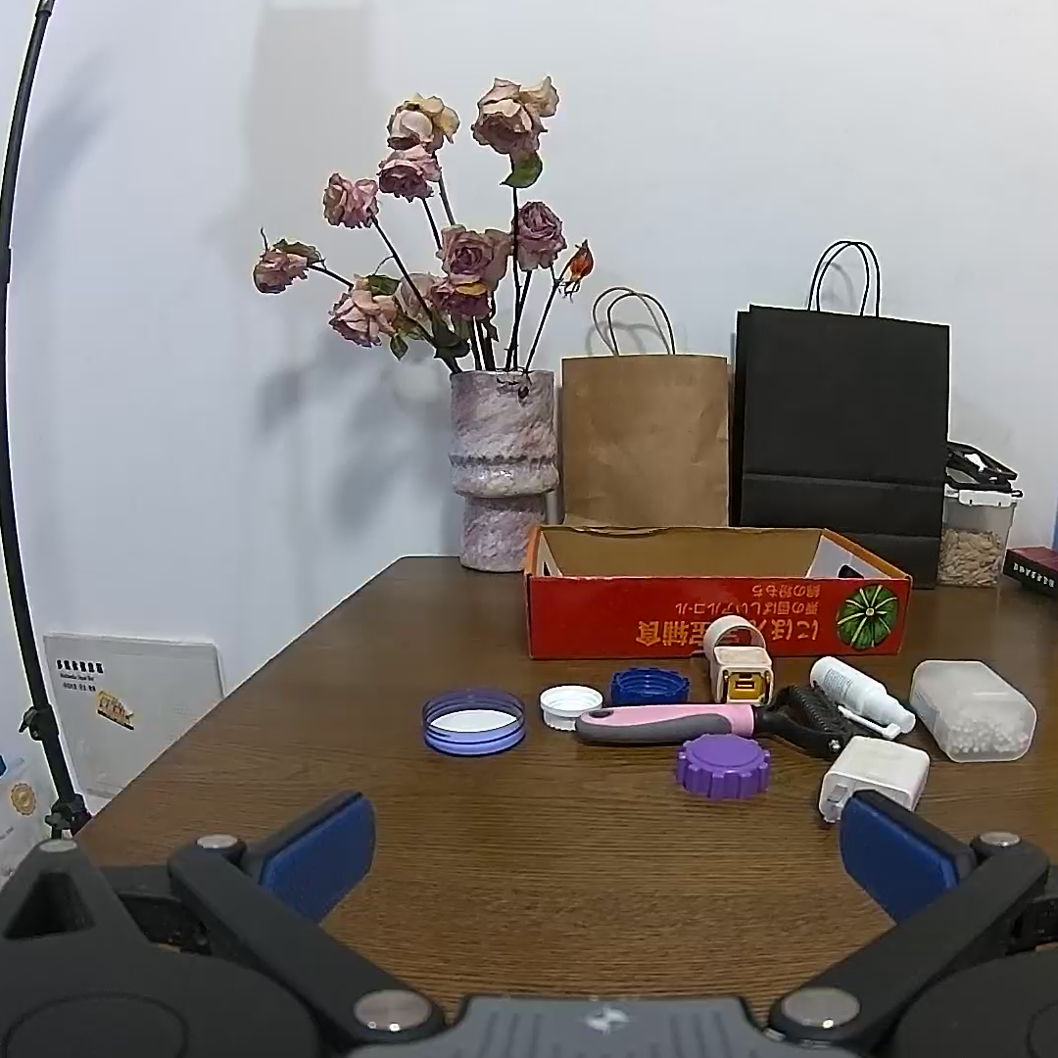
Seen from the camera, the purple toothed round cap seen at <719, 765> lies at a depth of 15.8 inches.
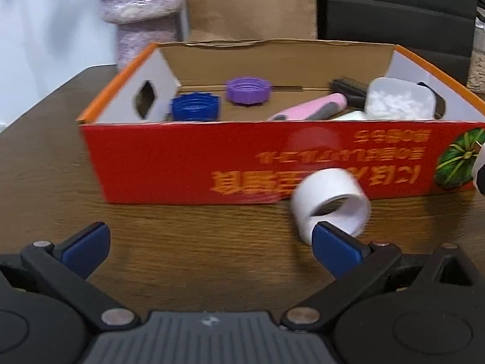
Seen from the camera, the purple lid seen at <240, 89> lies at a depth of 14.4 inches.
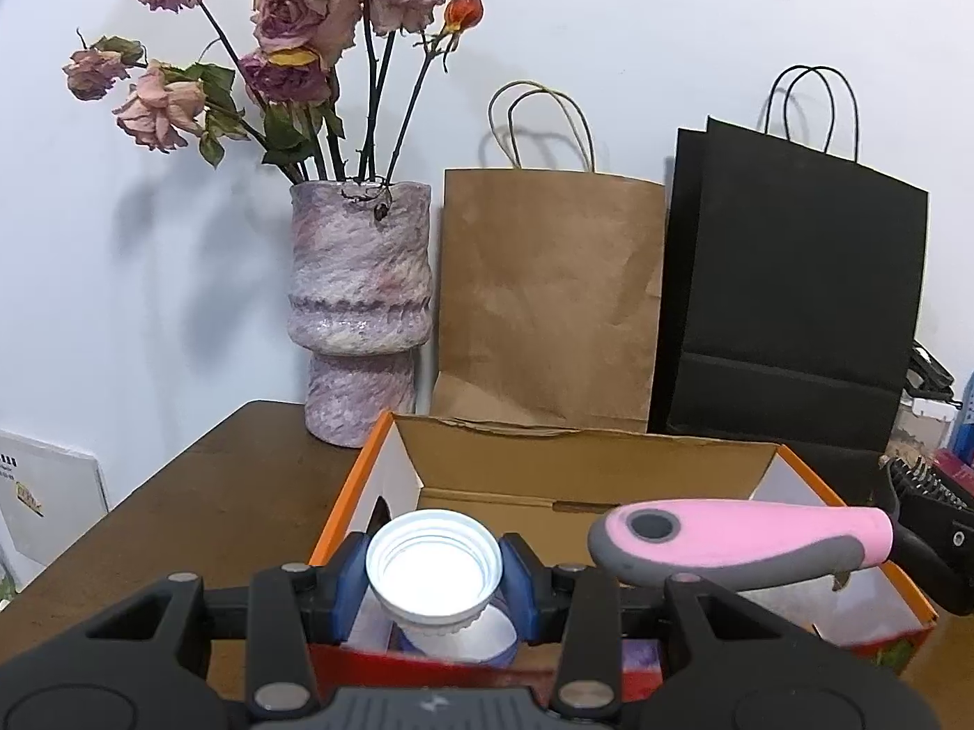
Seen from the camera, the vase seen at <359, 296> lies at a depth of 16.3 inches.
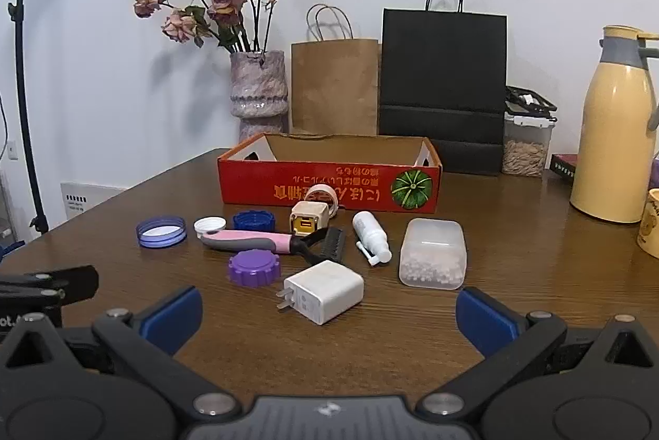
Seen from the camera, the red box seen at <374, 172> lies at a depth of 21.3 inches.
